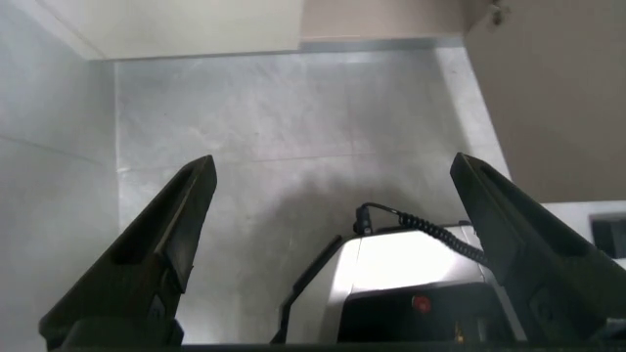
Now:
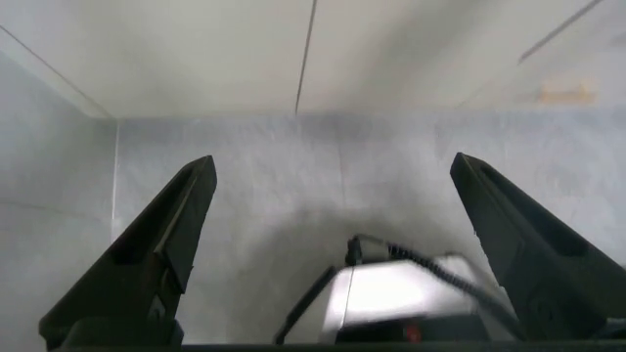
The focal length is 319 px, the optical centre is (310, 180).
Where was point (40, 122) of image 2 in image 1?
[29, 57]
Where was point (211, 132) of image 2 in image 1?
[212, 75]
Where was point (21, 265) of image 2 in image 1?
[25, 203]
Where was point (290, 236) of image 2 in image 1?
[296, 180]
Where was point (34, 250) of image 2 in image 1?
[38, 190]
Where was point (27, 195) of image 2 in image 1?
[24, 132]
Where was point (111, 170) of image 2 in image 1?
[113, 116]
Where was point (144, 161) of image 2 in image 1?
[145, 107]
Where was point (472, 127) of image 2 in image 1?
hidden
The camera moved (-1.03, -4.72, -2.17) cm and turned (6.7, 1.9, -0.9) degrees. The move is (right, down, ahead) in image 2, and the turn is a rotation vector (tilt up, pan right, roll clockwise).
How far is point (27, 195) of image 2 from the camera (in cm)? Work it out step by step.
In image 1: (24, 132)
Lens distortion: small
Without the rotation = (24, 132) rotated by (-6.7, -1.9, 0.9) degrees = (8, 164)
Disparity in y = 164 - 195 = -31 px
Pixels from centre = 164 - 180 = -16 px
Depth = (focal length * move down - pixels from centre * move ahead) / disparity = (319 * (-4.72) - (-16) * (-2.17)) / (-31) = (-1505.68 - 34.72) / (-31) = -1540.4 / (-31) = 49.7 cm
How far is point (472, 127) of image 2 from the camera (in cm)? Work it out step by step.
In image 1: hidden, so can't triangulate
Estimated depth ~ 93.4 cm
